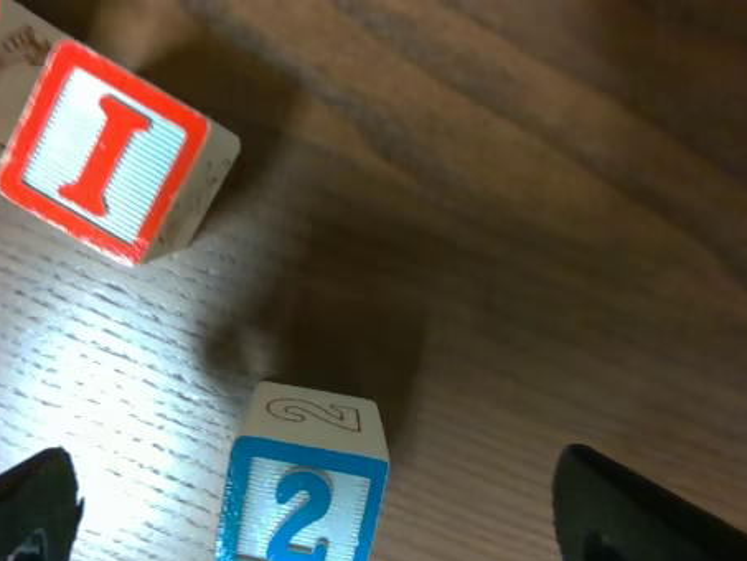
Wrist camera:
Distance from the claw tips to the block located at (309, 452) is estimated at 0.3 inches.
